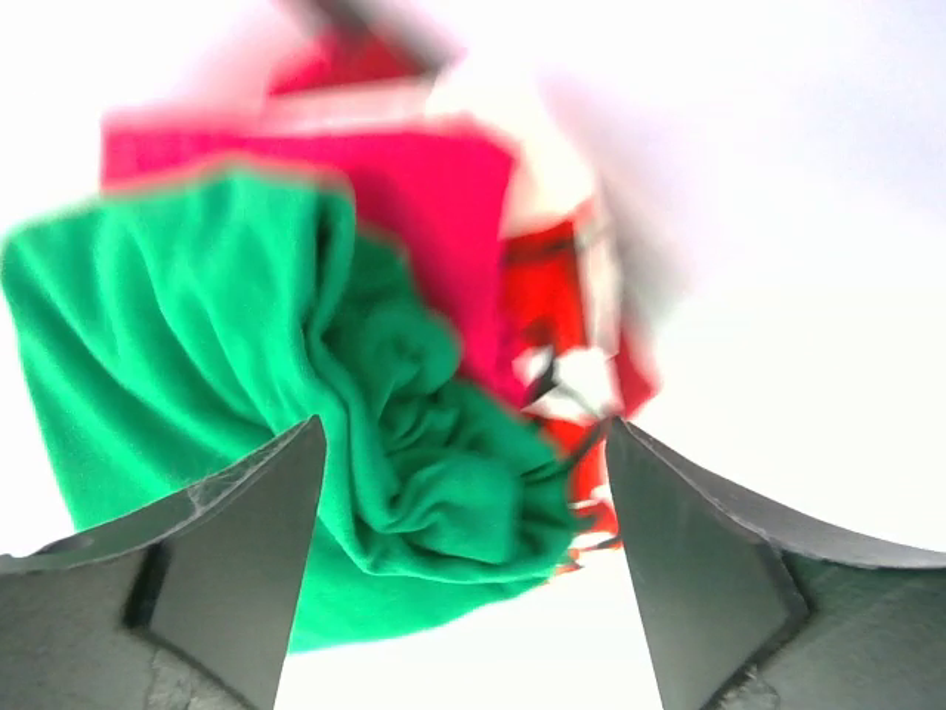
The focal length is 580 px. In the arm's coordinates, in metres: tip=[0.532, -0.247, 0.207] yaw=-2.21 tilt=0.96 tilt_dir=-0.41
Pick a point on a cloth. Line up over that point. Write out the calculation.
Cloth: at (218, 309)
Where the gripper would land: (529, 420)
Offset right in the image ≈ -0.086 m
Offset up in the image ≈ 0.038 m
Image right, in the arm's axes = (cos(yaw), sin(yaw)) = (cos(-2.21), sin(-2.21)) = (-0.597, -0.803)
Image up, in the arm's axes = (-sin(yaw), cos(yaw)) = (0.803, -0.597)
Move = offset right · image right + offset up · image up = -0.086 · (-0.597, -0.803) + 0.038 · (0.803, -0.597) = (0.082, 0.046) m
New position = tip + move = (0.532, -0.247) + (0.082, 0.046) = (0.614, -0.201) m
Distance to move = √(0.082² + 0.046²) = 0.094 m
Lined up already (within 0.02 m)? 0.094 ≥ 0.02, so no
